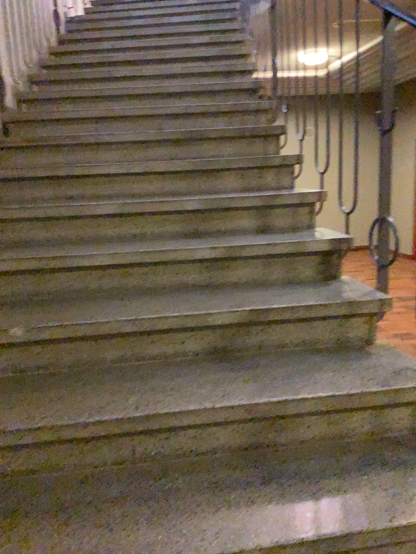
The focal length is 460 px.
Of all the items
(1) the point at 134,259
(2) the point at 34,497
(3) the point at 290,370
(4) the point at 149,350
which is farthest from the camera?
(1) the point at 134,259

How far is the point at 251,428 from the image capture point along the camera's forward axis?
1.29 metres

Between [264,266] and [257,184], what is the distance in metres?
0.66

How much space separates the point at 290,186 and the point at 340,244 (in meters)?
0.53

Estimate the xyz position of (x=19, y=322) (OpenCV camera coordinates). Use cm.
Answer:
(-61, 17, 150)

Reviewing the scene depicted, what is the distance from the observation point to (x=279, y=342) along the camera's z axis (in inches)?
61.3

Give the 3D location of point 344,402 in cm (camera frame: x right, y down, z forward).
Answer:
(38, 36, 127)

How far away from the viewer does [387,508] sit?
3.44 feet

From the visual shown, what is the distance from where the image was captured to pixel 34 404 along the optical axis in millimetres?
1251

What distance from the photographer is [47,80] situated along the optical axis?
3266 millimetres

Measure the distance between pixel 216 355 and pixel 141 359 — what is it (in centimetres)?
25

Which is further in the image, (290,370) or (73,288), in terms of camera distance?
(73,288)

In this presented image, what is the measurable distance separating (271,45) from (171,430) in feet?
8.05

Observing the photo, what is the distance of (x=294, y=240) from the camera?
187 centimetres

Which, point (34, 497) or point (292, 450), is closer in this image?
point (34, 497)

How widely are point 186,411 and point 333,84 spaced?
4.98ft

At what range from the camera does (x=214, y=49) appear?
11.9 feet

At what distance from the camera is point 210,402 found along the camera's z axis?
48.7 inches

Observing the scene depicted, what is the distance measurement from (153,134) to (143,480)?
1.89m

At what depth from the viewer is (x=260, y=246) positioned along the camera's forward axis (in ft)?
5.92

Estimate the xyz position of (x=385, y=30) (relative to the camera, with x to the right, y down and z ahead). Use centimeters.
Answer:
(58, -78, 150)

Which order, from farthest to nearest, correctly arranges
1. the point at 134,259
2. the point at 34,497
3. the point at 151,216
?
the point at 151,216, the point at 134,259, the point at 34,497

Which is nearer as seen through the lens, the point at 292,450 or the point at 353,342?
the point at 292,450
